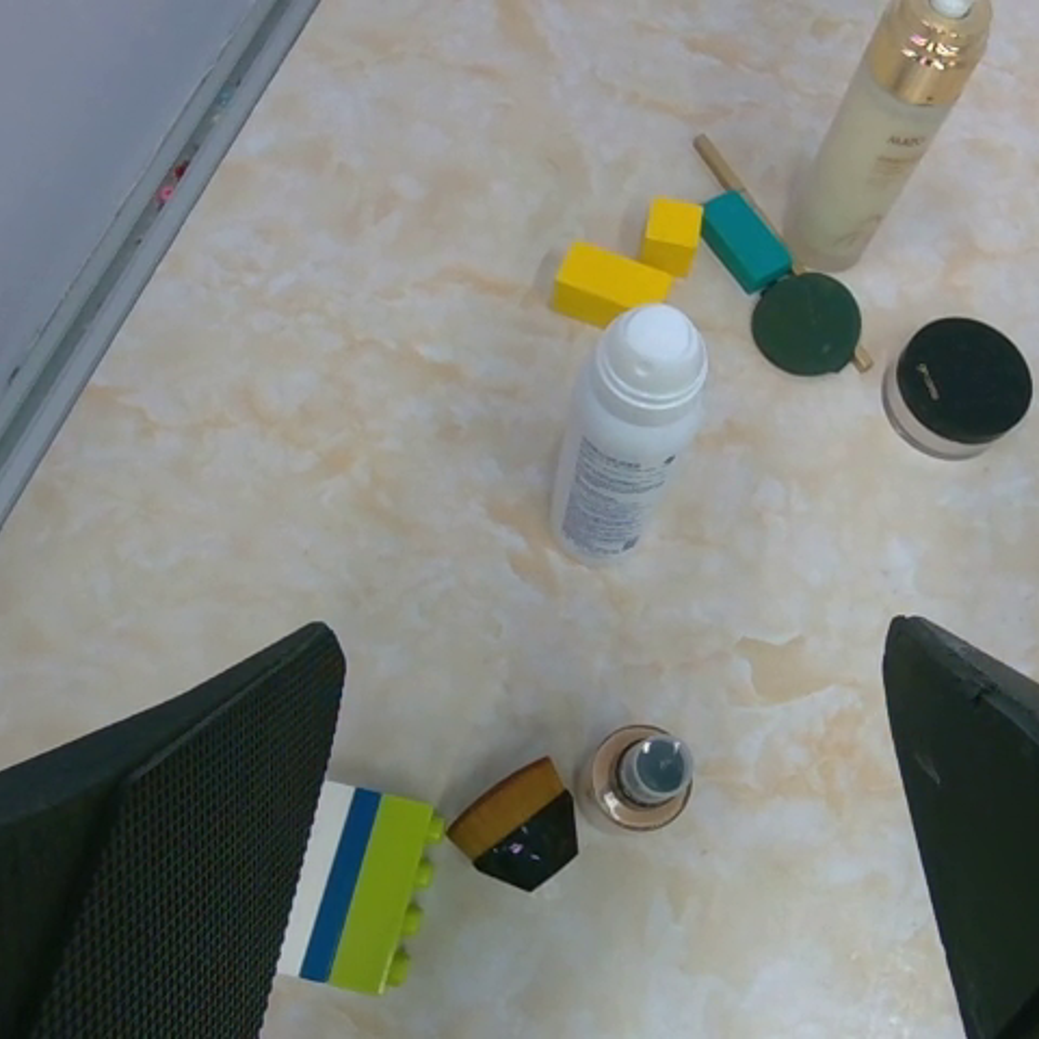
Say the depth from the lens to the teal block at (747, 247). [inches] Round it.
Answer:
The camera is 18 in from the teal block at (747, 247).
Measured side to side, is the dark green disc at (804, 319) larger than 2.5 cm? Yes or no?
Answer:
Yes.
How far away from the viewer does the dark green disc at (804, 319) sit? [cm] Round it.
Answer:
That's 45 cm.
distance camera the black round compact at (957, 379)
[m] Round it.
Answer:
Estimated at 0.43 m.
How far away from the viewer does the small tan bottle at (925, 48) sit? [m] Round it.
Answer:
About 0.35 m from the camera.
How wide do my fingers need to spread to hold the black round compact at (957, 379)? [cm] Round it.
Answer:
Looks like 7 cm.
